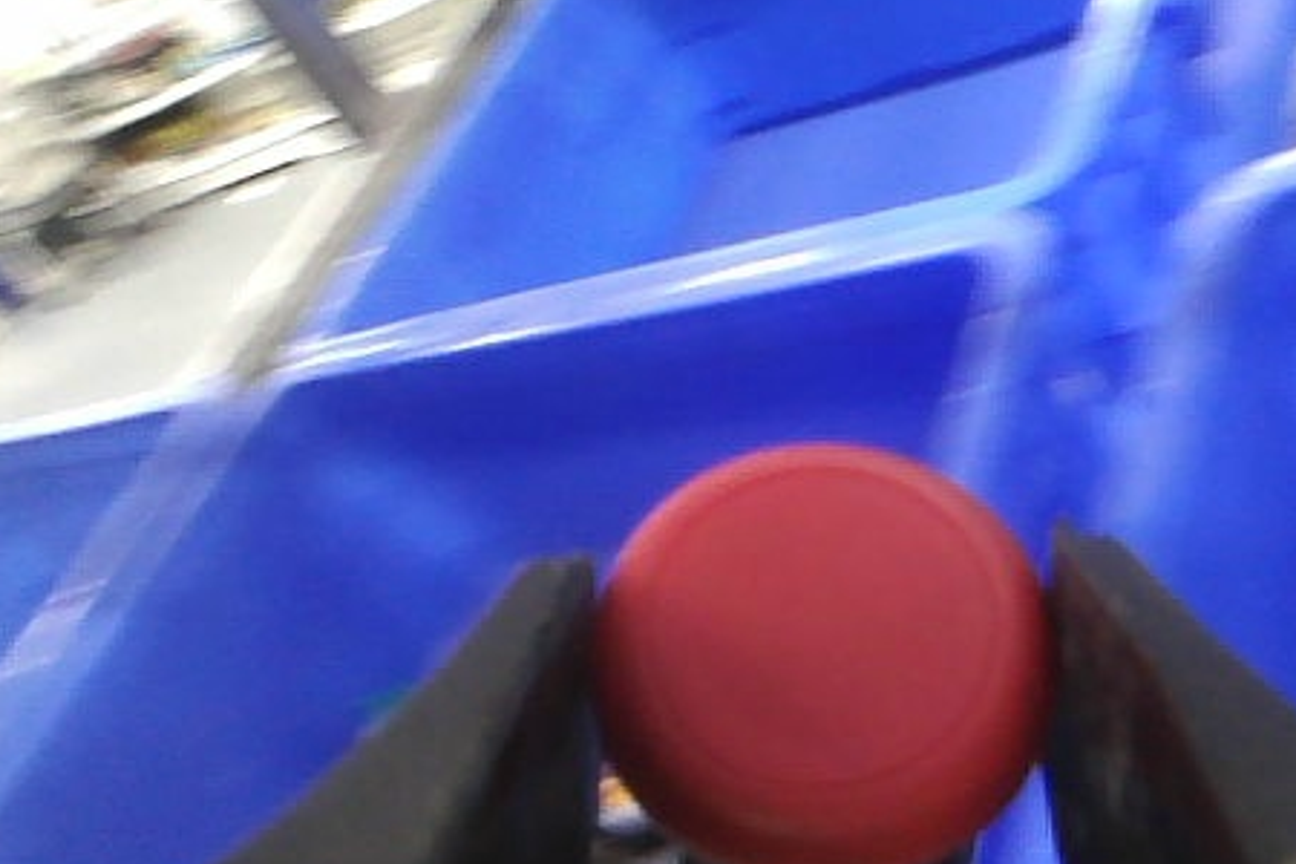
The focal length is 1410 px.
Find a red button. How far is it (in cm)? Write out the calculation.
Location: (825, 617)
Endpoints: (597, 668), (1046, 668)
Size in the image = 1046 - 597 = 449 px
Actual size: about 3.2 cm
Depth = focal length * actual size / size in the image = 1410 * 3.2 / 449 = 10.0 cm
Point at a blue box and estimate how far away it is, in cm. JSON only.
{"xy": [364, 502], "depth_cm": 69.4}
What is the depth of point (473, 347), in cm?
58.0
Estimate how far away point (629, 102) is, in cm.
87.4
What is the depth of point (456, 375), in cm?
59.7
